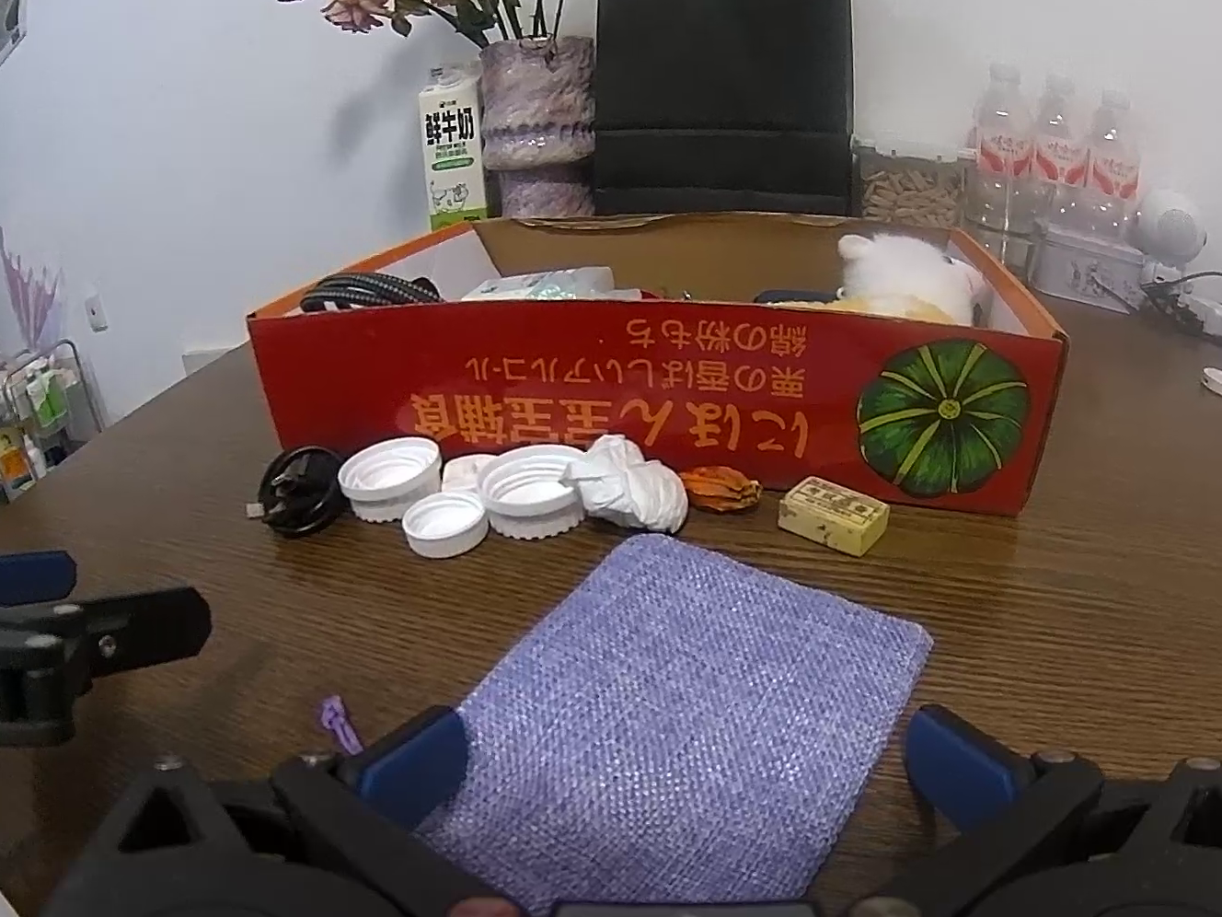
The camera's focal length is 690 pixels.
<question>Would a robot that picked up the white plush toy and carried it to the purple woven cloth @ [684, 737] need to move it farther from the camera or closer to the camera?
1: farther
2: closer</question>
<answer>2</answer>
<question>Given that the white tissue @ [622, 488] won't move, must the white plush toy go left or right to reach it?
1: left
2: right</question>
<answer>1</answer>
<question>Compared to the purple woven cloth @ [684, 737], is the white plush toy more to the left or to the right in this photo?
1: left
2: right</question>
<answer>2</answer>
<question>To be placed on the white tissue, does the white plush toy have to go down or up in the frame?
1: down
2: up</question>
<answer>1</answer>
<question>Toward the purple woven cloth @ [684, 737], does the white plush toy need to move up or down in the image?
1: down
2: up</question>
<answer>1</answer>
